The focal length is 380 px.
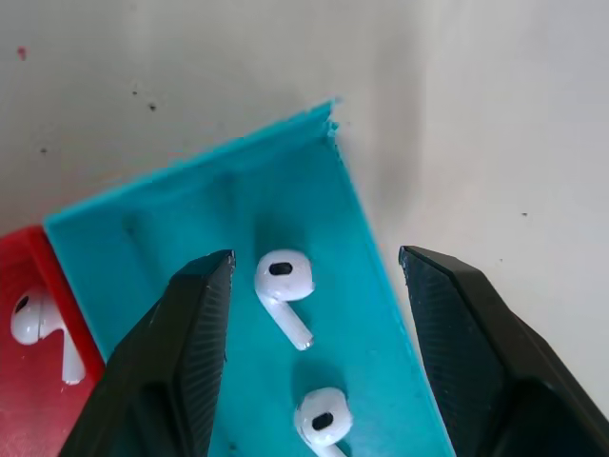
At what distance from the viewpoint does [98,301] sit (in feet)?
0.317

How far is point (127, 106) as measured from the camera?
12.4 centimetres

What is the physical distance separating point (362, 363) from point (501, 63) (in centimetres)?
11.0

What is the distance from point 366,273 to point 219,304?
5.4 centimetres

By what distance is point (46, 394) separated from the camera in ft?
0.424

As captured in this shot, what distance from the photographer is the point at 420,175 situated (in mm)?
126

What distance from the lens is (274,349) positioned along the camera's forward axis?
0.128 metres

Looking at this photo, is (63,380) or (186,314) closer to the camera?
(186,314)

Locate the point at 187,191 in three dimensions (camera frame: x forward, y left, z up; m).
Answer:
(0.122, 0.037, 0.012)

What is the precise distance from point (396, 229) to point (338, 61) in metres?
0.059

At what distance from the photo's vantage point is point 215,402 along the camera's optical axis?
81 mm

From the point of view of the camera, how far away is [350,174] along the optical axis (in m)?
0.125

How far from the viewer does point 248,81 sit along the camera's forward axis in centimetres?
12.3

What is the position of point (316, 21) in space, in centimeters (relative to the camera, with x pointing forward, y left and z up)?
(12.1, -0.5, 6.8)

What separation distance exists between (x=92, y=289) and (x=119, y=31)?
0.278 feet

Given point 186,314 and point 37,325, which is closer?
point 186,314

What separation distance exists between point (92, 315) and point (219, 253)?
0.034m

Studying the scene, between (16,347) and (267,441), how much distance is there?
93 millimetres

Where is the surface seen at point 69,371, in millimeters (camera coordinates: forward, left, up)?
(118, 74, -46)

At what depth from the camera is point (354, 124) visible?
0.408 feet

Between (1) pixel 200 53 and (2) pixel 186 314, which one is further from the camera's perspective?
(1) pixel 200 53
